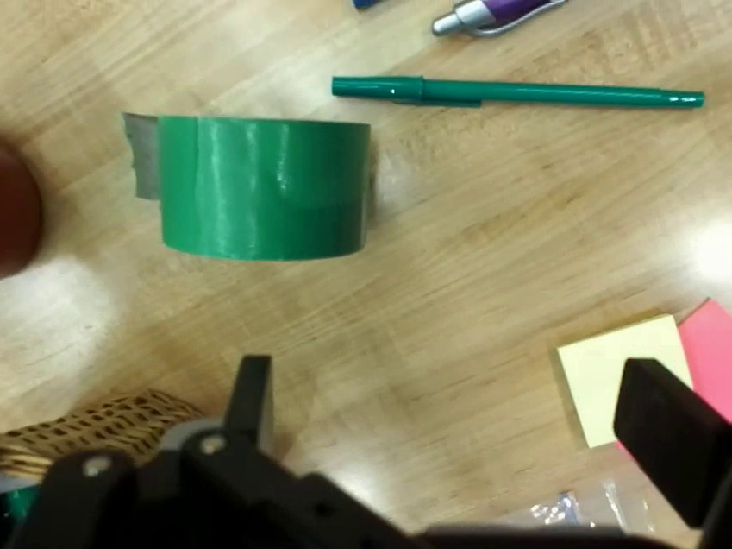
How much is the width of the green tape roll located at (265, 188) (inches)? 1.9 inches.
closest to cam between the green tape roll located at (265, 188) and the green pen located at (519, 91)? The green tape roll.
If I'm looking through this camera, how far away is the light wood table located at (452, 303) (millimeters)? 303 millimeters.
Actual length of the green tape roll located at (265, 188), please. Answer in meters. 0.099 meters.
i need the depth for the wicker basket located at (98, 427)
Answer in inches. 10.5 inches.
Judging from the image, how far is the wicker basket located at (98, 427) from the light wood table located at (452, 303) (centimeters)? 16.9 centimeters.
